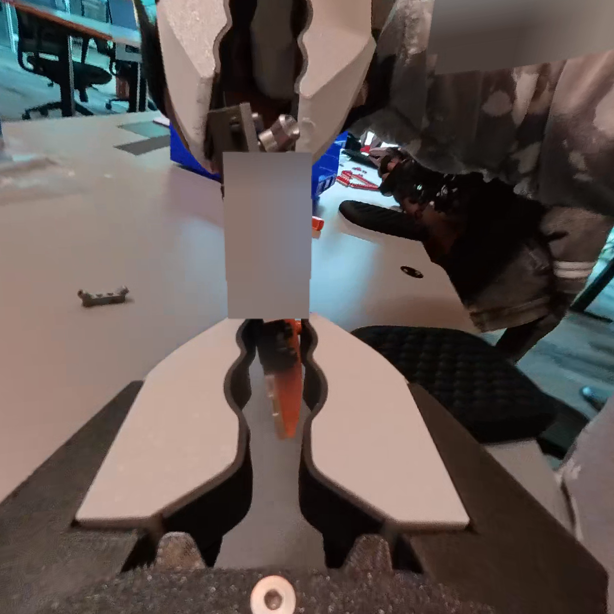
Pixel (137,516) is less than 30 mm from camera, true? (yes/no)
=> no
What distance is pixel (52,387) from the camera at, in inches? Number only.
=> 8.0
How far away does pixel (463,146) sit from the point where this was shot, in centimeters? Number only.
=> 30.6
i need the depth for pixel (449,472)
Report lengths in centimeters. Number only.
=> 7.1
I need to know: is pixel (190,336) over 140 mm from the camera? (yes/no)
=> yes
